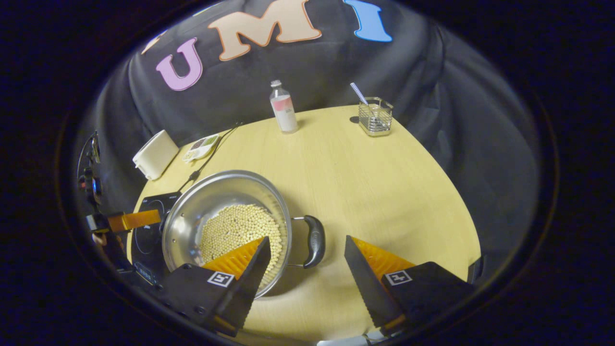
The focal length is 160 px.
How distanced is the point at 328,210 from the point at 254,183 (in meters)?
0.141

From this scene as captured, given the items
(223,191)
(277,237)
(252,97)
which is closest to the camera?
(277,237)

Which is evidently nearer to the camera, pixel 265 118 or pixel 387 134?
pixel 387 134

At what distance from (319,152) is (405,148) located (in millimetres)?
240

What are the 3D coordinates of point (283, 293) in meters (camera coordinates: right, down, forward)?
(-0.039, 0.207, 0.174)

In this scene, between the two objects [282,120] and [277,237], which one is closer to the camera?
[277,237]

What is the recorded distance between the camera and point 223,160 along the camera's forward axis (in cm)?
44.7

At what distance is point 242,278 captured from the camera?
0.240 ft

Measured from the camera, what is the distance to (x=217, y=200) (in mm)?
275

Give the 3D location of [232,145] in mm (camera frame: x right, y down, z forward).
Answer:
(-272, -131, 503)

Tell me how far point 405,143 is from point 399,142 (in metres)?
0.017

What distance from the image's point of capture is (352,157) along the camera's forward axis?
0.362 metres

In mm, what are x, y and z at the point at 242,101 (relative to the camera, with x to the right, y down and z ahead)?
(-269, -356, 529)

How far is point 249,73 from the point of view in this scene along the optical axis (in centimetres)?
42.1

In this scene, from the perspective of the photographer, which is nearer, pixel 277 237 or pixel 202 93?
pixel 277 237

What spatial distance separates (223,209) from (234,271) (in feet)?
0.785

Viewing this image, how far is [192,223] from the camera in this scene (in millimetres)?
244

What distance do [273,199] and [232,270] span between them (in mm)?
152

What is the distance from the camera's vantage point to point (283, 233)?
0.780ft

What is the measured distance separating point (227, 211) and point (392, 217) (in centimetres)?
31.9

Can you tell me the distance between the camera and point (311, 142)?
42.9 cm

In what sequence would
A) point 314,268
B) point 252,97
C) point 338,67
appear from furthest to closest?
point 252,97, point 338,67, point 314,268

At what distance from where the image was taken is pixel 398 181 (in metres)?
0.289
